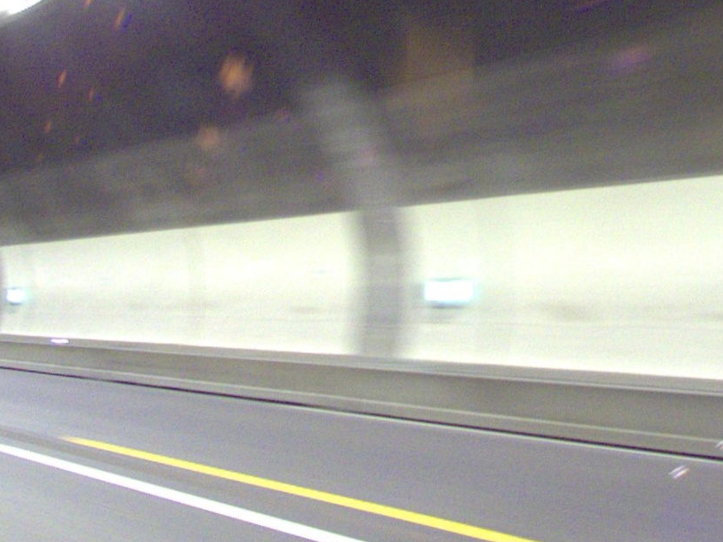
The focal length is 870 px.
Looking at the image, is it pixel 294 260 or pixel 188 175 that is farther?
pixel 188 175

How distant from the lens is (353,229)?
61.1 ft

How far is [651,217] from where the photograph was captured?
13.4m

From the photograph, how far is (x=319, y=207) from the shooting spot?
63.3 feet

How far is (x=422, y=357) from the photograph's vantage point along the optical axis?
380 inches

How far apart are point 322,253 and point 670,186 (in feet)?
27.9

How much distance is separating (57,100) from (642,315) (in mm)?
16877

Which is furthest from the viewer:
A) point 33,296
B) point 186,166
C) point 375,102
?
point 33,296

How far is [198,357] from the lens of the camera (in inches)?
514

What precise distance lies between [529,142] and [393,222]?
3894 millimetres

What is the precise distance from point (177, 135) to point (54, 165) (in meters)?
6.75

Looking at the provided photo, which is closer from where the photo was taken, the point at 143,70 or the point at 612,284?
the point at 612,284

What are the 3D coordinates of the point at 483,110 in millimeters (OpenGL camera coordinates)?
(2158, 2720, -15108)

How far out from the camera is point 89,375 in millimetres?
11535

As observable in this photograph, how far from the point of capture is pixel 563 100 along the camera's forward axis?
1392cm

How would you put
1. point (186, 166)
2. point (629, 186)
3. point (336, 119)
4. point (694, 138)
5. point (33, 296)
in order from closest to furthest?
point (694, 138) < point (629, 186) < point (336, 119) < point (186, 166) < point (33, 296)

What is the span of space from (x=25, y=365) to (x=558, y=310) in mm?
8273

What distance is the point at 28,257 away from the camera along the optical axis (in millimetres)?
30636

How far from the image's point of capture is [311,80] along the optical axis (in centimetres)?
1735

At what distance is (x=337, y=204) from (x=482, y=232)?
13.0ft

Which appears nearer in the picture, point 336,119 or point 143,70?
point 336,119

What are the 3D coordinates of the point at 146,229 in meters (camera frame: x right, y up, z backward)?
(-5.84, 1.10, -24.84)

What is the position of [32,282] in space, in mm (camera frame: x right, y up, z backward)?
(-10812, -384, -30357)
